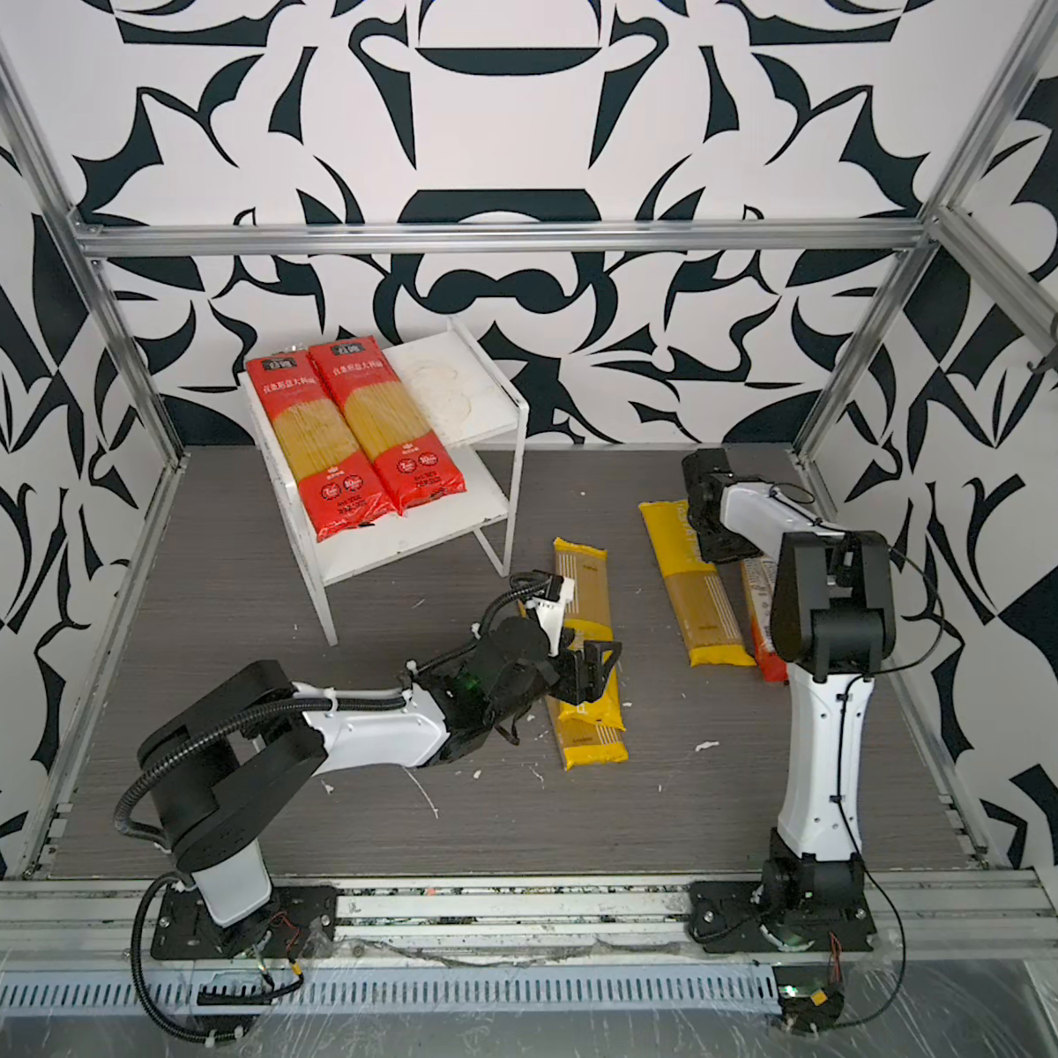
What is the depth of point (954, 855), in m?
0.813
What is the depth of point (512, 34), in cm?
78.6
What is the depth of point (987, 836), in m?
0.863
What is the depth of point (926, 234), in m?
0.940
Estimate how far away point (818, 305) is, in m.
1.064
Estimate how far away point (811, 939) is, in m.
0.691
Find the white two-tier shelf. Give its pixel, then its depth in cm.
(478, 410), 81.6 cm
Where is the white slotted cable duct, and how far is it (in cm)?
(667, 988), 71.8 cm
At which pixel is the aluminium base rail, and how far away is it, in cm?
(11, 923), 76.5 cm
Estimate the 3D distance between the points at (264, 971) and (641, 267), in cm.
103.9
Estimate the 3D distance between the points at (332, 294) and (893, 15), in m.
0.789
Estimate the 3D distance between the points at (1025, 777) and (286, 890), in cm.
88.8
